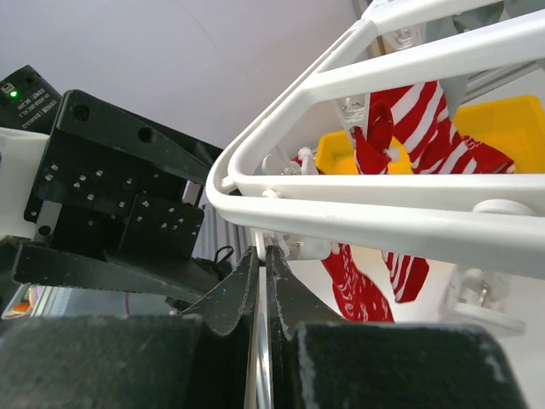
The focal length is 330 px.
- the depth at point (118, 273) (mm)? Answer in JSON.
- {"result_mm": 177}
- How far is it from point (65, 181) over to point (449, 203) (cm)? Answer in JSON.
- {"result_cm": 17.2}
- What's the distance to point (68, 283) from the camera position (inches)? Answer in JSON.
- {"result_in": 7.0}
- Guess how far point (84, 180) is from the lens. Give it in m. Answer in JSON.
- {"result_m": 0.171}
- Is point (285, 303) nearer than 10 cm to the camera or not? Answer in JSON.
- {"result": true}
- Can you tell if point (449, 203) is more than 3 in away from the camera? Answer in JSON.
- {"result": true}
